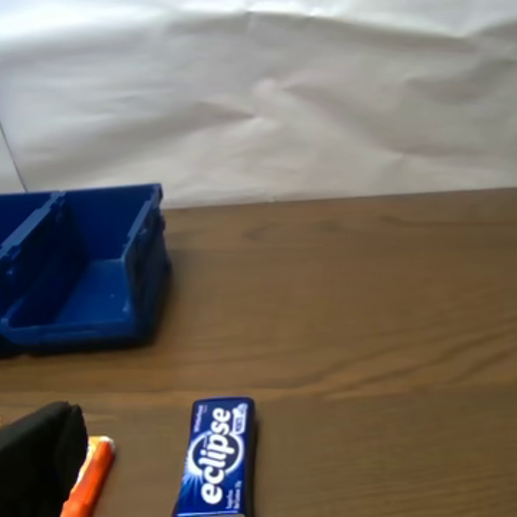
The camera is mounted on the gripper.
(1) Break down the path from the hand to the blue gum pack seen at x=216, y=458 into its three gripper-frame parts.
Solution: 5.3 cm to the left; 14.7 cm down; 10.5 cm forward
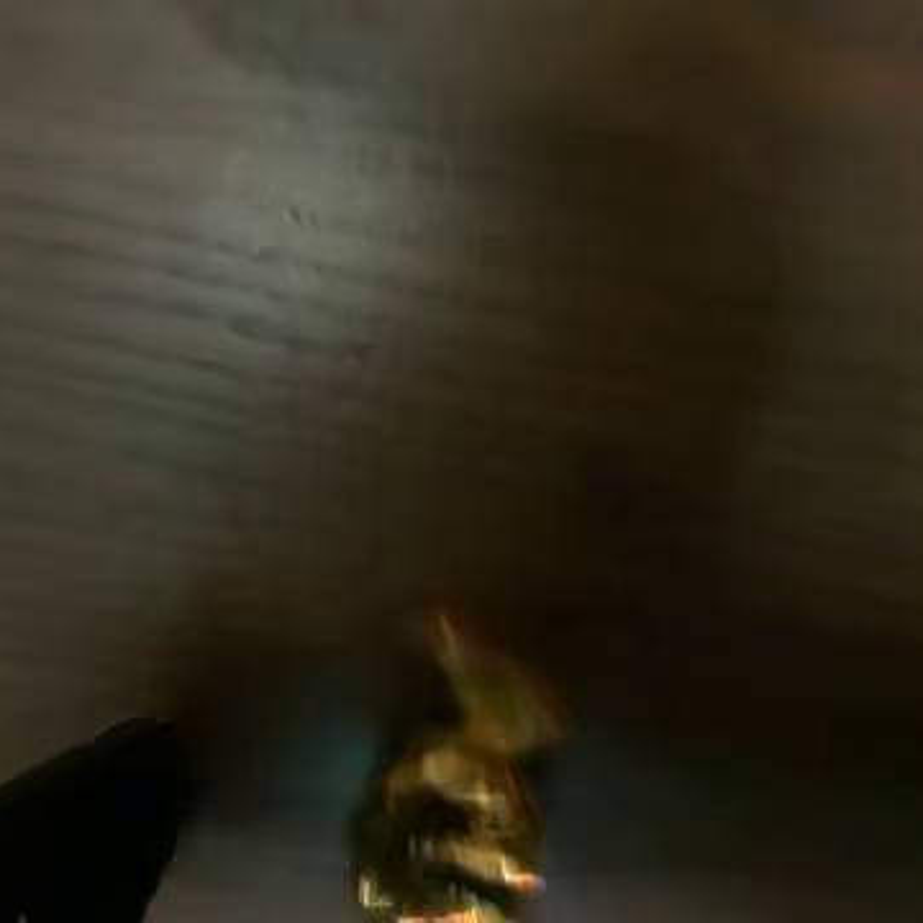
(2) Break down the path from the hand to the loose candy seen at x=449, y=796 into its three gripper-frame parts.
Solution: 1.5 cm to the left; 0.3 cm down; 0.7 cm back
